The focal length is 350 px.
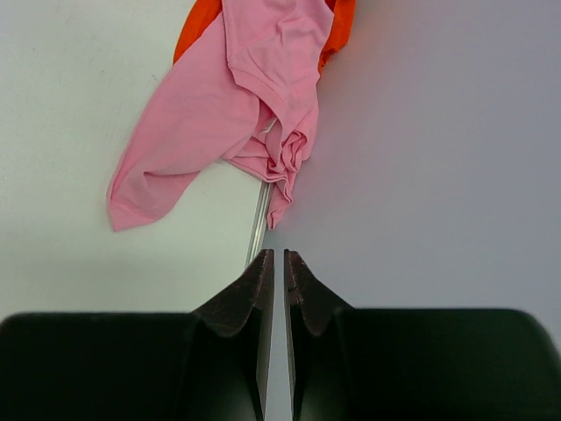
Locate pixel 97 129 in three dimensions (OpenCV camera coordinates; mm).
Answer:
(-175, -78, 334)

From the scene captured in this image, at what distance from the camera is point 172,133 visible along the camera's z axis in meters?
0.366

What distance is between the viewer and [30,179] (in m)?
0.298

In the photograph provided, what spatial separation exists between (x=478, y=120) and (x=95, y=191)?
1.322ft

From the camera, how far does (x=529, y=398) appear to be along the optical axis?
2.9 cm

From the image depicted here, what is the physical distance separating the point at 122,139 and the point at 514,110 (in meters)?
0.399

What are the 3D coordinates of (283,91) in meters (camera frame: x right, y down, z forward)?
(0.007, -0.140, 0.411)

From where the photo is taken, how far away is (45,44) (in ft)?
0.990

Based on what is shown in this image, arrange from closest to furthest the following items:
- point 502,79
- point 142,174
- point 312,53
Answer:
point 142,174 → point 502,79 → point 312,53

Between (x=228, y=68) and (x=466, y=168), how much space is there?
0.296m

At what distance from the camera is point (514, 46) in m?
0.359

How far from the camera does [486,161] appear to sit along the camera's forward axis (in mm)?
354

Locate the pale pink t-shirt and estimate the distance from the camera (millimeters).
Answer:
(237, 105), 413 millimeters

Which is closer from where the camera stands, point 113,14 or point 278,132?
point 113,14

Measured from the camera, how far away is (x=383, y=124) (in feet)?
1.478

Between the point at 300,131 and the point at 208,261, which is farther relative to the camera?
the point at 300,131

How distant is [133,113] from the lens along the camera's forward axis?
35.8 centimetres

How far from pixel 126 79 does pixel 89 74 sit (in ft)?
0.115
